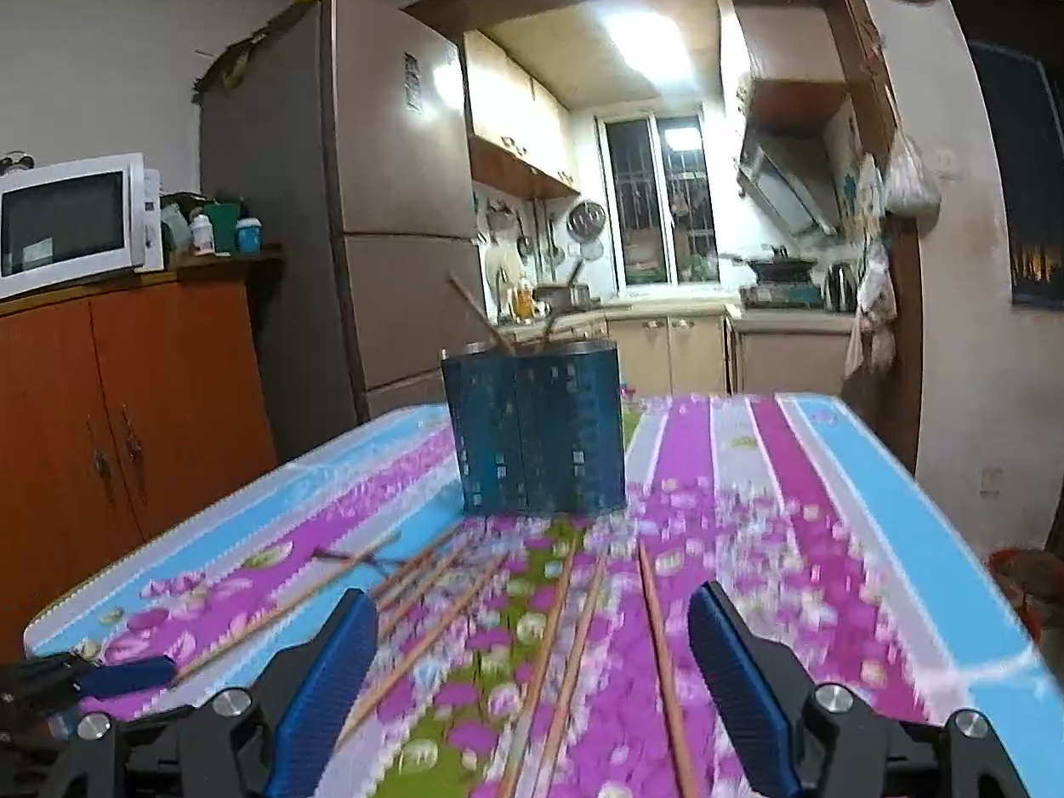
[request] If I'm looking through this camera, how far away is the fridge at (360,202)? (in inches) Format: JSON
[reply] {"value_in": 39.0}
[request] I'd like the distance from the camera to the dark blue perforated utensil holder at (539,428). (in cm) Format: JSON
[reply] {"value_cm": 40.6}
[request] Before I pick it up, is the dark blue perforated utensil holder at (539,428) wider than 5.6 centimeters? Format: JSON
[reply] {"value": true}
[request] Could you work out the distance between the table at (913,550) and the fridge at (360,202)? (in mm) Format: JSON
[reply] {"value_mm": 1144}
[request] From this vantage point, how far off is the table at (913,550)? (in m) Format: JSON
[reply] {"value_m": 0.298}
